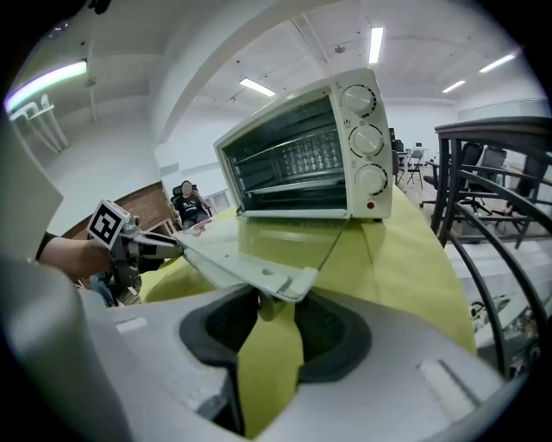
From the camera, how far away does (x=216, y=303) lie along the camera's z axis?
0.066 meters

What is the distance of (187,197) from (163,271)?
212.4 cm

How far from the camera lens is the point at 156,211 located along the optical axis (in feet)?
6.846

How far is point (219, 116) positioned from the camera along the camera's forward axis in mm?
2884

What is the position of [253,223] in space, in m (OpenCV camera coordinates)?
(-0.076, 0.011, 0.402)

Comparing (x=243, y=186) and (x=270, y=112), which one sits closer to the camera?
(x=270, y=112)

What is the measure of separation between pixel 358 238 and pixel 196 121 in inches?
154.85

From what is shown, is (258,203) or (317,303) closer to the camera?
(317,303)

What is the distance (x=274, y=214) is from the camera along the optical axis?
1.121 feet

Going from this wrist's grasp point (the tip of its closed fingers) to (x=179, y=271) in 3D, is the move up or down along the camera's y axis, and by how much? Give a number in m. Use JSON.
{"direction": "down", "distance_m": 0.073}

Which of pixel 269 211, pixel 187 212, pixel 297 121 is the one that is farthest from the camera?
pixel 187 212

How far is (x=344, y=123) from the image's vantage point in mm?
163

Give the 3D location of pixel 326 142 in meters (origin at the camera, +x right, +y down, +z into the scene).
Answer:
(0.163, -0.256, 0.380)

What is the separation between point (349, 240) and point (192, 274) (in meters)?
0.328

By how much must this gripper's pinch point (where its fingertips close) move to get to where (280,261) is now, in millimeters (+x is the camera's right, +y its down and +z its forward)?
(13, 18, 108)

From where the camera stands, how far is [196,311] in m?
0.055

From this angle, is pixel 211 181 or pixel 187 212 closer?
pixel 187 212

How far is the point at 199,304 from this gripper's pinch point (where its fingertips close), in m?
0.059

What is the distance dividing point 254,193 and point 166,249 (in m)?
0.314

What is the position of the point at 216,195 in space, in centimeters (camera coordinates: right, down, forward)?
(-161.1, -63.5, 319.6)

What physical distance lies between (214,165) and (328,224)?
3566 mm

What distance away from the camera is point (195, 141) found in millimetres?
2523

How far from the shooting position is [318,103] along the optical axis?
18.1cm

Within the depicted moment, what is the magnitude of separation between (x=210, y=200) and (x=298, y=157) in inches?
110.15

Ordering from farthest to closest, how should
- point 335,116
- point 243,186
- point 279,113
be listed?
point 243,186 → point 279,113 → point 335,116

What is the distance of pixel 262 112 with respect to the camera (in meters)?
0.225

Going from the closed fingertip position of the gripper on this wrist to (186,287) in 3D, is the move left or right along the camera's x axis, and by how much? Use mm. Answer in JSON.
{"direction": "left", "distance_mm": 171}
